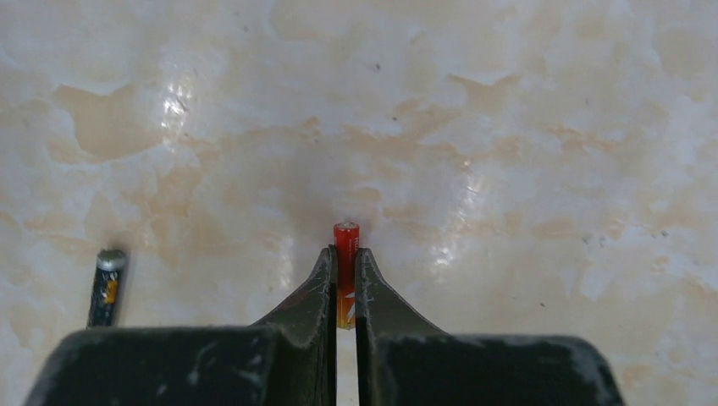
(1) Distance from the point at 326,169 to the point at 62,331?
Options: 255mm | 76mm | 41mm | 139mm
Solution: 139mm
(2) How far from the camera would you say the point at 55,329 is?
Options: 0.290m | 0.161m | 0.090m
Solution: 0.161m
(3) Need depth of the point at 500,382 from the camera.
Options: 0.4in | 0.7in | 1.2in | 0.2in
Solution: 1.2in
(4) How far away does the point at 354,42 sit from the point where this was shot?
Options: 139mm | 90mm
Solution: 139mm
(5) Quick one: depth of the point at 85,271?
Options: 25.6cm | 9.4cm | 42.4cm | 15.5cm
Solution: 15.5cm
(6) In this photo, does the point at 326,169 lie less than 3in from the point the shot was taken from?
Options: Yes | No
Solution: No
